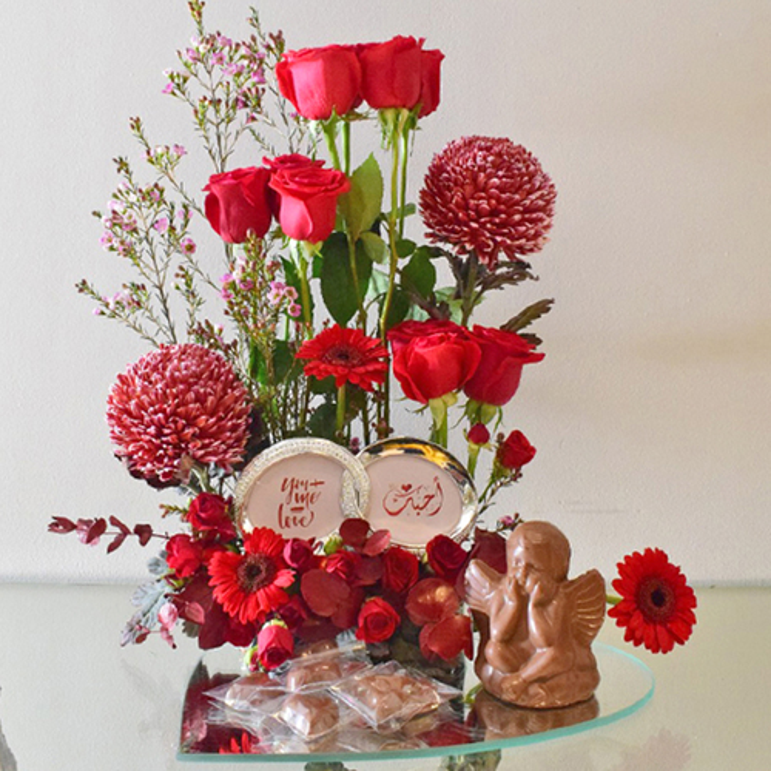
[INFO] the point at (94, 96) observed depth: 181 cm
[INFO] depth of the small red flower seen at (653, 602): 145 cm
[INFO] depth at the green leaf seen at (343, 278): 155 cm
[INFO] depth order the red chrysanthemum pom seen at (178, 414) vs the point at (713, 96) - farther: The point at (713, 96)
